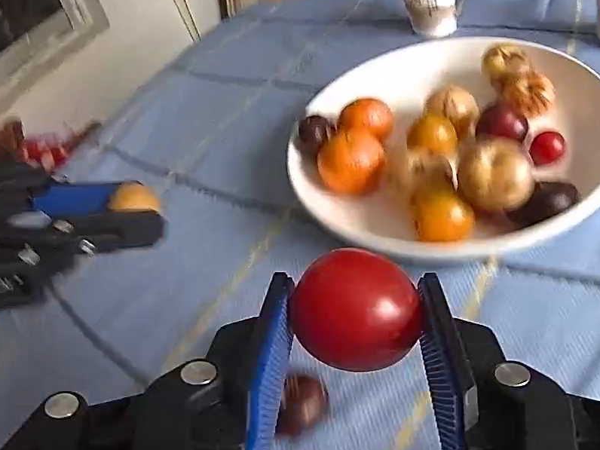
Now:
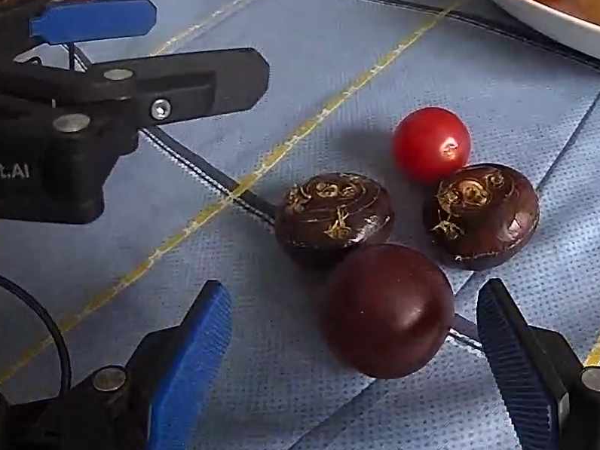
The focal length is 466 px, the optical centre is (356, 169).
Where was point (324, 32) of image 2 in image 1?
[200, 243]
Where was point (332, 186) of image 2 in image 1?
hidden
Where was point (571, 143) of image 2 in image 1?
hidden
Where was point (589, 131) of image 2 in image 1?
hidden
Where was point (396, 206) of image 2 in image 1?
hidden
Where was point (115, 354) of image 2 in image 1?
out of view
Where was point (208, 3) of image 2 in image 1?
hidden
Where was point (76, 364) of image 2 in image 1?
out of view
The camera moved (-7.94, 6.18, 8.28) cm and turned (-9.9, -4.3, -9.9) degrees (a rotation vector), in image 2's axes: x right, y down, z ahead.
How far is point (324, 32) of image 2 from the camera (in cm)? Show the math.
In image 1: (200, 243)
Lens distortion: too large to triangulate
Depth by eye ≈ 27.8 cm
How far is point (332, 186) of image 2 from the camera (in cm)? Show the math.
In image 1: hidden, so can't triangulate
Depth by eye ≈ 16.0 cm
